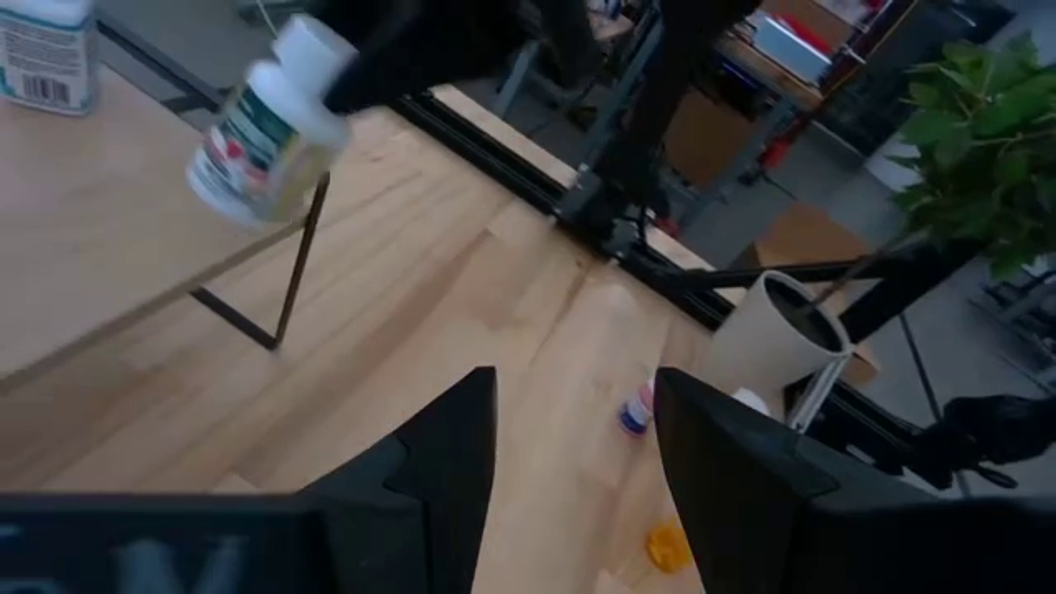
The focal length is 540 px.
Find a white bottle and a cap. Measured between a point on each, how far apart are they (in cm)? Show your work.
White bottle: at (276, 139), depth ≈ 23.4 cm
Cap: at (314, 50), depth ≈ 22.0 cm
Offset in the image plane ≈ 4.0 cm
Depth offset = 23.4 - 22.0 = 1.4 cm
Straight-line distance = √(offset in the image plane² + depth offset²) = √(4.0² + 1.4²) = 4.2 cm
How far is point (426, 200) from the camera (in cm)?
67.5
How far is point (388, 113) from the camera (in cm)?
77.5
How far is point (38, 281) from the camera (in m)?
0.24
